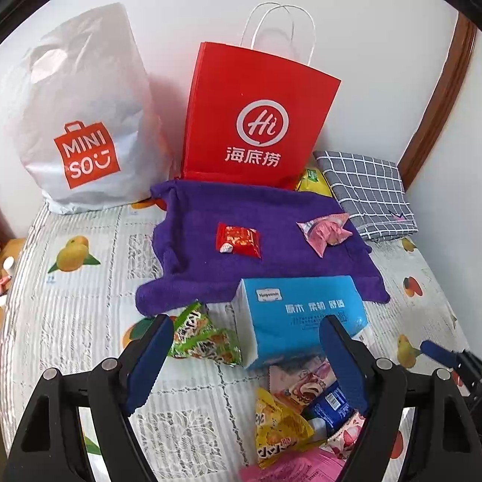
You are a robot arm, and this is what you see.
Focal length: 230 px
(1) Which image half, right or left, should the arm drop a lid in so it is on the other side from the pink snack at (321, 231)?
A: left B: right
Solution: A
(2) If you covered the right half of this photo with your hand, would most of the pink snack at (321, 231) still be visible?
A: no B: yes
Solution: A
